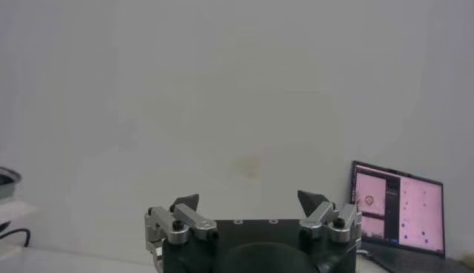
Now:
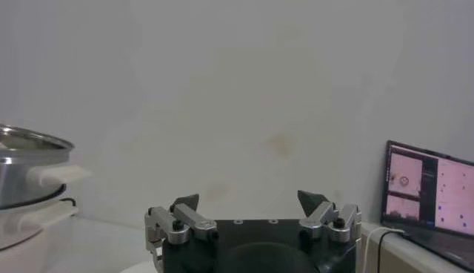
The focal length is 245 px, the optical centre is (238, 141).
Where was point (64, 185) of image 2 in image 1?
[6, 223]
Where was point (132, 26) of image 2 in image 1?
[98, 49]
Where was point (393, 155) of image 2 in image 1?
[358, 175]
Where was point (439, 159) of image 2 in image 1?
[401, 178]
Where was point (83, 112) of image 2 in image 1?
[44, 136]
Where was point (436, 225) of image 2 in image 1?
[400, 242]
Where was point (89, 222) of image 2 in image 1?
[46, 253]
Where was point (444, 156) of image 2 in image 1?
[406, 174]
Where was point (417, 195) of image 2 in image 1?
[381, 213]
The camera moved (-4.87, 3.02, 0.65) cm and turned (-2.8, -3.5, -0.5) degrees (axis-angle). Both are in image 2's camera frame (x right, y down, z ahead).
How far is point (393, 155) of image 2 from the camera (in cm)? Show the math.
In image 1: (358, 175)
Lens distortion: small
Without the rotation = (358, 175) rotated by (2.8, 3.5, 0.5) degrees = (376, 165)
Disparity in x = 376 − 393 = -17 px
Pixels from centre = 376 − 238 = 138 px
Depth = (focal length × move right − pixels from centre × move ahead) ÷ disparity = (245 × (-4.87) − 138 × 0.65) ÷ (-17) = (-1193.15 − 89.7) ÷ (-17) = -1282.85 ÷ (-17) = 75.5 cm
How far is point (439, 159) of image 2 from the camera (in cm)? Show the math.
In image 1: (401, 178)
Lens distortion: small
Without the rotation = (401, 178) rotated by (2.8, 3.5, 0.5) degrees = (422, 169)
Disparity in x = 422 − 439 = -17 px
Pixels from centre = 422 − 238 = 184 px
Depth = (focal length × move right − pixels from centre × move ahead) ÷ disparity = (245 × (-4.87) − 184 × 0.65) ÷ (-17) = (-1193.15 − 119.6) ÷ (-17) = -1312.75 ÷ (-17) = 77.2 cm
